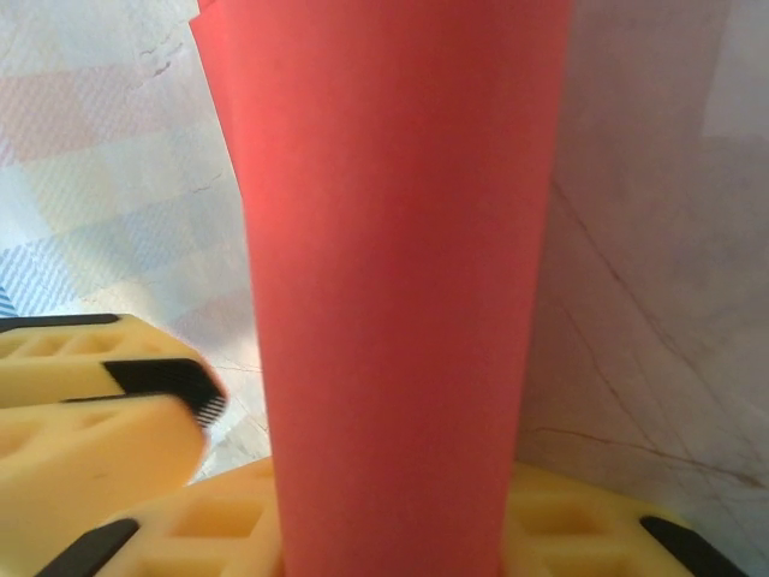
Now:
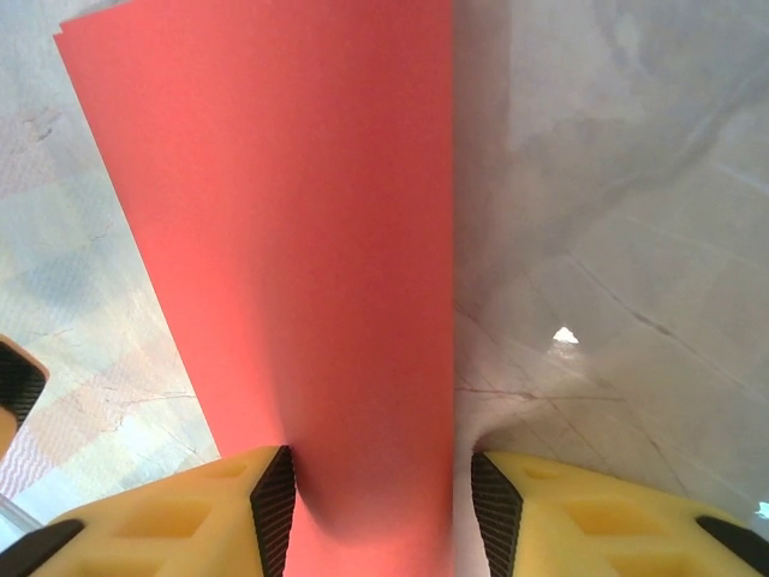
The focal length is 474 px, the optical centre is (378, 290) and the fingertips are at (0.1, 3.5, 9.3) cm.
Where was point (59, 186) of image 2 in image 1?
[170, 131]
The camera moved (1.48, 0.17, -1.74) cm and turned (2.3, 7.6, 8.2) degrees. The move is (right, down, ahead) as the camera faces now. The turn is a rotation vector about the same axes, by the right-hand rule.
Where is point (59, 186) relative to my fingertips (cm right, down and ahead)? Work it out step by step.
Match in image 1: (170, 131)
Lens distortion: small, but there's too little parallax to triangulate reliably
Depth by eye ≈ 12.4 cm
Right of the camera ≈ -8.5 cm
Down from the camera ≈ -2.7 cm
From the fingertips = (right, down, depth) - fingertips = (-8.5, -2.7, 12.4) - (0.1, 3.5, 9.3) = (-8.6, -6.2, 3.1) cm
Between the fingers? no
